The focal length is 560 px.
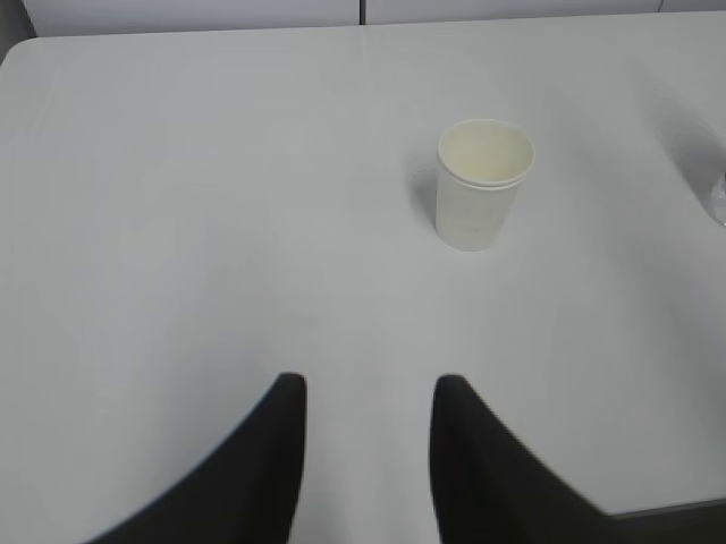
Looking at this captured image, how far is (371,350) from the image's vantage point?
1.281ft

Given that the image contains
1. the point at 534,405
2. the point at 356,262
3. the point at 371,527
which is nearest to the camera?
the point at 371,527

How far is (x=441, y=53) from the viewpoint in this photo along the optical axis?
0.638 metres

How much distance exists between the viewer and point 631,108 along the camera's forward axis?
577 millimetres

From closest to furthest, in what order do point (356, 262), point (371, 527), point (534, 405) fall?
point (371, 527)
point (534, 405)
point (356, 262)

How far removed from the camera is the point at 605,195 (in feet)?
1.624

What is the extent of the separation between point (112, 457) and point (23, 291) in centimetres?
15.8

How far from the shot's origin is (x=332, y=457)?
342mm

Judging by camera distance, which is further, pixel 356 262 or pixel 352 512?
pixel 356 262

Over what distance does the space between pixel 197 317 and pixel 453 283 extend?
0.192 meters

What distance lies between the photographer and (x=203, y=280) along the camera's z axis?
427 millimetres

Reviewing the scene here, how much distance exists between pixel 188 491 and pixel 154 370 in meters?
0.327

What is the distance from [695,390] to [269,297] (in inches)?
11.84

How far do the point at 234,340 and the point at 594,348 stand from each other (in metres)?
0.254

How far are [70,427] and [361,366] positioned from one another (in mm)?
186

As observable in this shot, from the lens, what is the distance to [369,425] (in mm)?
356

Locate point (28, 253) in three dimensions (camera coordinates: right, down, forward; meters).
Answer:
(-0.261, 0.000, 0.440)

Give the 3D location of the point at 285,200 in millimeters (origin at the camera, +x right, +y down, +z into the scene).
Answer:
(-68, -47, 484)

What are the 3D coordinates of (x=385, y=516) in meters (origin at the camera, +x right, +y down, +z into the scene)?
(0.013, 0.150, 0.321)

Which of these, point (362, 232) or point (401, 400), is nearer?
point (401, 400)

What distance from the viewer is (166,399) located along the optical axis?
1.195 feet

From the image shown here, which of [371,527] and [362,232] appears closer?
[371,527]

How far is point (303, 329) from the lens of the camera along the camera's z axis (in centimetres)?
40.0
